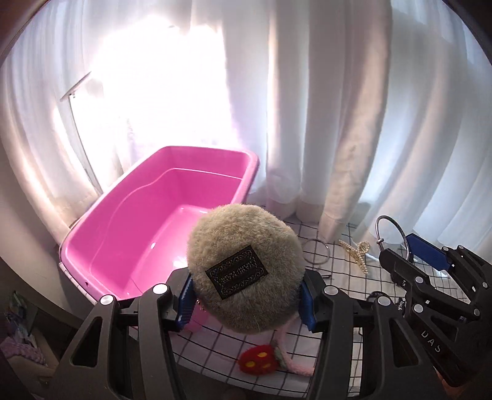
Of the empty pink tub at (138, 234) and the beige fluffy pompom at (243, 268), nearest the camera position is the beige fluffy pompom.
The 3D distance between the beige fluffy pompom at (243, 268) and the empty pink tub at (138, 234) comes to 37.2 centimetres.
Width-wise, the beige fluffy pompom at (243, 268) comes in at 1.7 centimetres.
